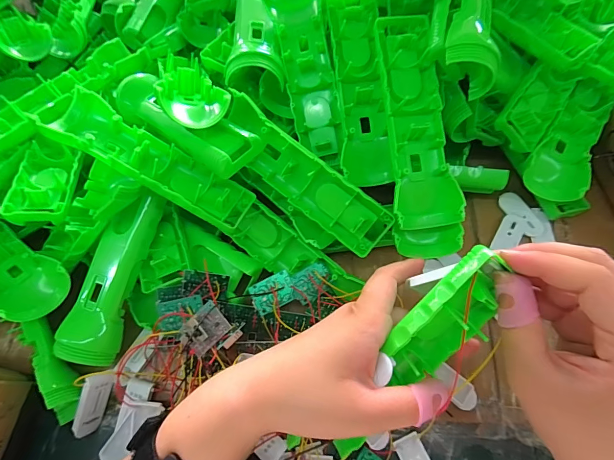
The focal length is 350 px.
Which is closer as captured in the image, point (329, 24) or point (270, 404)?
point (270, 404)

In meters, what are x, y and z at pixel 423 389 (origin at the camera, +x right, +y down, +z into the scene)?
(0.059, 0.082, 0.175)

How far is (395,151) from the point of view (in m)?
0.261

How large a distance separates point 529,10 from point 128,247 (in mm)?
396

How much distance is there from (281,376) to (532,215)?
0.912 feet

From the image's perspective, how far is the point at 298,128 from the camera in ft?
1.016

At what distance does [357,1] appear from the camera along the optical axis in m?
0.303

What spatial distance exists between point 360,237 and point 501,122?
15.3 centimetres

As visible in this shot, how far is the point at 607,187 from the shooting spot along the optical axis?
1.070ft

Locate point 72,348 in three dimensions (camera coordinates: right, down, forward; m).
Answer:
(-0.177, 0.091, 0.260)

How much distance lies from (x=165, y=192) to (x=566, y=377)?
0.869 feet

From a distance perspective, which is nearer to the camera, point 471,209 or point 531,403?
point 531,403

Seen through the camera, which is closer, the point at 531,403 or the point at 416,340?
the point at 531,403

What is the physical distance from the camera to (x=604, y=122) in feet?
1.020

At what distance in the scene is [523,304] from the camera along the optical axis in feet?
0.573

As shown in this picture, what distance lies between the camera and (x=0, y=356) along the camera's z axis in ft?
1.001

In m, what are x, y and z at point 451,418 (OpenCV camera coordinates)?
(0.111, 0.146, 0.261)

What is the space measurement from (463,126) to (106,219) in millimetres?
319

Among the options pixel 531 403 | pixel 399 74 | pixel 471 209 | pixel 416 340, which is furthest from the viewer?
pixel 471 209

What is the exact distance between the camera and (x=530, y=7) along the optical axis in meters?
0.310

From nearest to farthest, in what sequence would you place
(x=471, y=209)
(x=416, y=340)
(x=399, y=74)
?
(x=416, y=340)
(x=399, y=74)
(x=471, y=209)

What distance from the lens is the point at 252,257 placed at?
29.8cm

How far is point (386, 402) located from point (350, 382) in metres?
0.020
